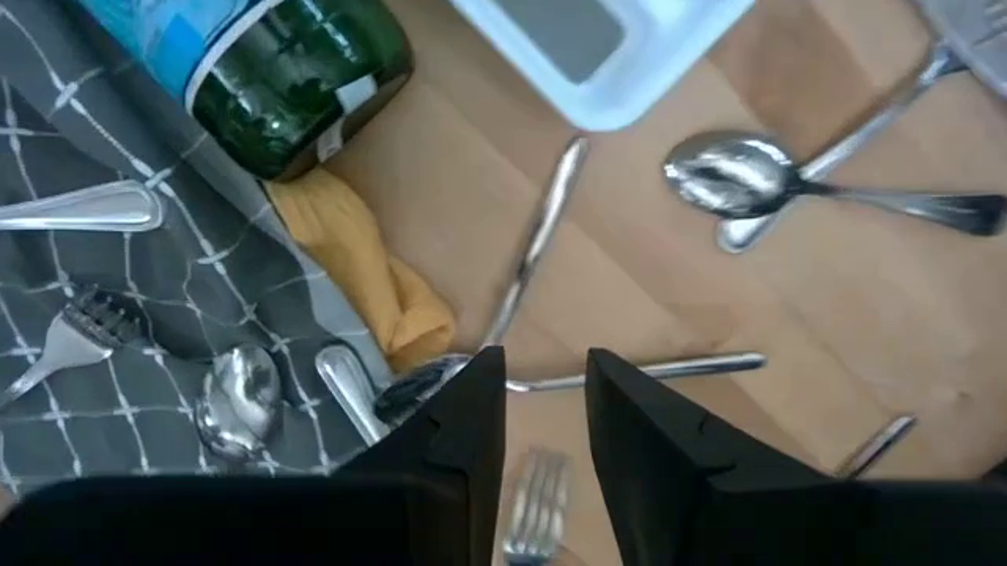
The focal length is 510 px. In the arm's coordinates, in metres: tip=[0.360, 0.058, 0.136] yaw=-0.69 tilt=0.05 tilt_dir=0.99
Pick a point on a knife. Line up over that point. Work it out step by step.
Knife: pixel (535, 258)
Spot straight below the gripper: (523, 228)
Gap right in the picture ≈ 0.006 m
Gap up in the picture ≈ -0.016 m
Picture right, in the arm's axes = (cos(yaw), sin(yaw)) = (cos(-0.69), sin(-0.69)) = (0.771, -0.637)
Picture up, in the arm's axes = (-sin(yaw), cos(yaw)) = (0.637, 0.771)
Move = gap right × picture right + gap up × picture up = 0.006 × (0.771, -0.637) + (-0.016) × (0.637, 0.771) = (-0.006, -0.016) m
New position = tip + move = (0.360, 0.058) + (-0.006, -0.016) = (0.354, 0.042) m
Distance to move = √((-0.006)² + (-0.016)²) = 0.017 m
Already lined up (within 0.02 m)? 0.017 < 0.02, so yes
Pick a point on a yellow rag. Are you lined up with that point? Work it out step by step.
Yellow rag: pixel (362, 269)
Spot straight below the gripper: (523, 228)
Gap right in the picture ≈ -0.073 m
Gap up in the picture ≈ -0.014 m
Picture right, in the arm's axes = (cos(yaw), sin(yaw)) = (cos(-0.69), sin(-0.69)) = (0.771, -0.637)
Picture up, in the arm's axes = (-sin(yaw), cos(yaw)) = (0.637, 0.771)
Move = gap right × picture right + gap up × picture up = -0.073 × (0.771, -0.637) + (-0.014) × (0.637, 0.771) = (-0.065, 0.036) m
New position = tip + move = (0.360, 0.058) + (-0.065, 0.036) = (0.295, 0.094) m
Distance to move = √((-0.065)² + 0.036²) = 0.074 m
Lined up (within 0.02 m)? 0.074 ≥ 0.02, so no
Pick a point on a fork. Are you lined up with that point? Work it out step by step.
Fork: pixel (535, 488)
Spot straight below the gripper: (523, 228)
Gap right in the picture ≈ 0.010 m
Gap up in the picture ≈ -0.154 m
Picture right, in the arm's axes = (cos(yaw), sin(yaw)) = (cos(-0.69), sin(-0.69)) = (0.771, -0.637)
Picture up, in the arm's axes = (-sin(yaw), cos(yaw)) = (0.637, 0.771)
Move = gap right × picture right + gap up × picture up = 0.010 × (0.771, -0.637) + (-0.154) × (0.637, 0.771) = (-0.090, -0.125) m
New position = tip + move = (0.360, 0.058) + (-0.090, -0.125) = (0.270, -0.067) m
Distance to move = √((-0.090)² + (-0.125)²) = 0.154 m
Lined up (within 0.02 m)? 0.154 ≥ 0.02, so no
